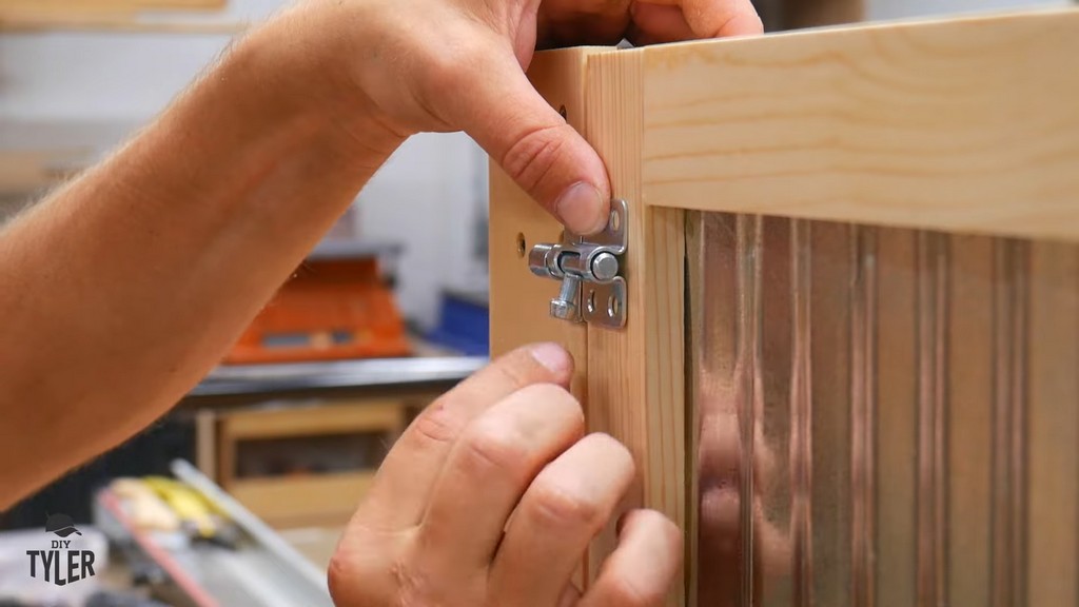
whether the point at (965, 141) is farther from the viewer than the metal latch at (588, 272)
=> no
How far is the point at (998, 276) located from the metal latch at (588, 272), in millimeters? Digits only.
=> 136
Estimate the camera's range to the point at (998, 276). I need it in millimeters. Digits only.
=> 479
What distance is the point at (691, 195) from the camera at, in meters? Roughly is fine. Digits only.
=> 0.53
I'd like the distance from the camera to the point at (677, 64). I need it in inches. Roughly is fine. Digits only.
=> 21
